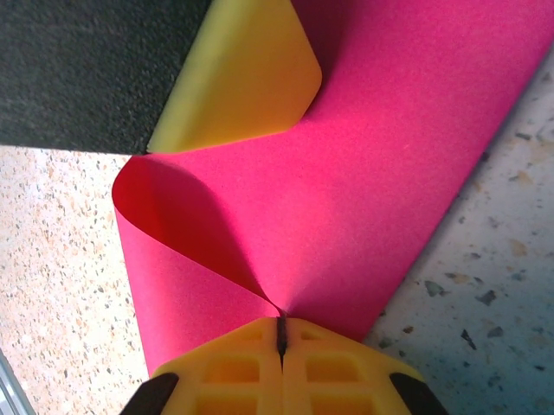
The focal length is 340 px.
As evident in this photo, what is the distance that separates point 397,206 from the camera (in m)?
0.072

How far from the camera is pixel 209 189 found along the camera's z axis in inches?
3.97

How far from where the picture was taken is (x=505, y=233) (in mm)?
64

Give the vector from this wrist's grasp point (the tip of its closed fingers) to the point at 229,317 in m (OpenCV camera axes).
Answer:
(-0.016, -0.003, 0.008)

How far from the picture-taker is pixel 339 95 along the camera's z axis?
76 mm

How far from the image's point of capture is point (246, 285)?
0.098m

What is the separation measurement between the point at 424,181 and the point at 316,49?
0.039m

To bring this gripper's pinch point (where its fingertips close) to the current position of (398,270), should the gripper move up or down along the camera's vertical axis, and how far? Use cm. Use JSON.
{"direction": "up", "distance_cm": 2.2}

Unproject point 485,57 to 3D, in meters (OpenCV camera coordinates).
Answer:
(0.037, -0.028, 0.060)

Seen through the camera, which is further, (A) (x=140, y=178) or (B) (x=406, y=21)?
(A) (x=140, y=178)

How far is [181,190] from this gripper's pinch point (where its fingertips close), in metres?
0.053

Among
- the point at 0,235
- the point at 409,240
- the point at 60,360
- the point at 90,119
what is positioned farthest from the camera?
the point at 0,235

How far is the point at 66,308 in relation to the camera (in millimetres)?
175

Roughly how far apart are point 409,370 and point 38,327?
0.219 meters

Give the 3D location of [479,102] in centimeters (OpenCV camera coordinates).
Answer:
(3.7, -2.0, 6.2)

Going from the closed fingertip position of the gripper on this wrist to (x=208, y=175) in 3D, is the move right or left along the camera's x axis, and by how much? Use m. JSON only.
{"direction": "left", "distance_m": 0.022}

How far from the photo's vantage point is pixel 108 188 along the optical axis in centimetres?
13.9

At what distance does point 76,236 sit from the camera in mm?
160

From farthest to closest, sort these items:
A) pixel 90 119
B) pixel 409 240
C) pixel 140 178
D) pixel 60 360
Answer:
pixel 60 360 > pixel 140 178 > pixel 409 240 > pixel 90 119

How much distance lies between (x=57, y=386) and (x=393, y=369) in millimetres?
211

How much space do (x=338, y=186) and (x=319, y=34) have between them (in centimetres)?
3.5

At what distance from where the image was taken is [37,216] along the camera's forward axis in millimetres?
182

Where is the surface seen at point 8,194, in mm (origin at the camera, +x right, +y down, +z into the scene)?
(-162, -10, 202)

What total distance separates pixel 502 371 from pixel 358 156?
53mm

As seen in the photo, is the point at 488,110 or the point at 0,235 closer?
the point at 488,110

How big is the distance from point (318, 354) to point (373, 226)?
3.0cm

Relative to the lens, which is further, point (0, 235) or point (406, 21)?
point (0, 235)
